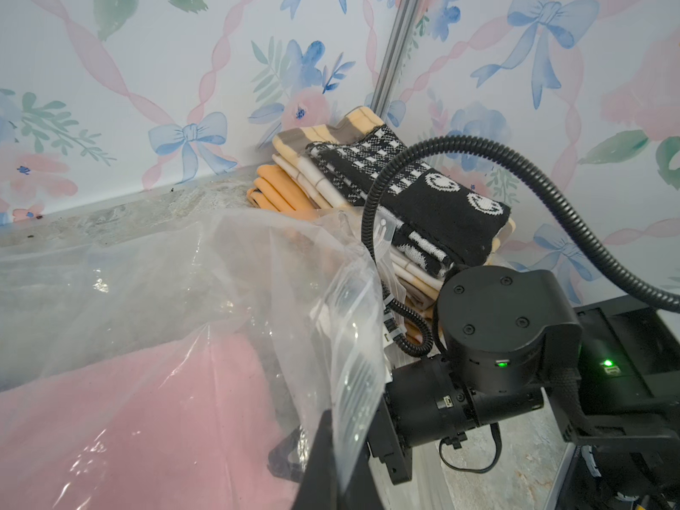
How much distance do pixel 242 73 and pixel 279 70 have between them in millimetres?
81

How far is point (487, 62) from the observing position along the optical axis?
60.2cm

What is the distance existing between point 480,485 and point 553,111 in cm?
60.4

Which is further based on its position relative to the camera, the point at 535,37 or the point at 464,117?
the point at 464,117

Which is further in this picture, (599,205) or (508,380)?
(599,205)

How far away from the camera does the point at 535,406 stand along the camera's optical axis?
20.3 cm

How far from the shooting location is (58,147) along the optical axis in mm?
417

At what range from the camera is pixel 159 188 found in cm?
53.7

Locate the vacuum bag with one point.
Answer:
(347,308)

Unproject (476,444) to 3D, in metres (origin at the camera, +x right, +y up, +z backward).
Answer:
(0.181, -0.236, -0.375)

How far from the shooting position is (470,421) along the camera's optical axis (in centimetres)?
21.1

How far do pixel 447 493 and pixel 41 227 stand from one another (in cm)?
65.2

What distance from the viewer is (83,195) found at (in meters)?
0.473

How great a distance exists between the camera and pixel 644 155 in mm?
478

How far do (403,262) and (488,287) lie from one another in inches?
10.13

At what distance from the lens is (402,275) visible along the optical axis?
0.435 m

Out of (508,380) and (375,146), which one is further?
(375,146)

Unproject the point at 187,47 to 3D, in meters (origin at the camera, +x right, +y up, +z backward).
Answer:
(-0.240, 0.306, -0.452)
